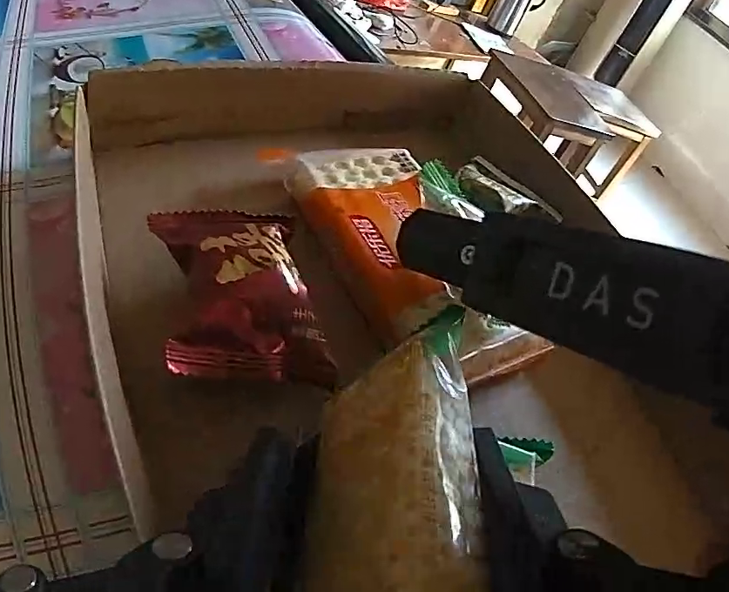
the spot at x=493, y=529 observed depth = 90mm
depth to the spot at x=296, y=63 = 228mm
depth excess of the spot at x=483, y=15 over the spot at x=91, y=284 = 1899mm
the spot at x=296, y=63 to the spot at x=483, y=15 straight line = 2182mm
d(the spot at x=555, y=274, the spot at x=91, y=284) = 120mm
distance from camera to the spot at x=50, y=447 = 133mm
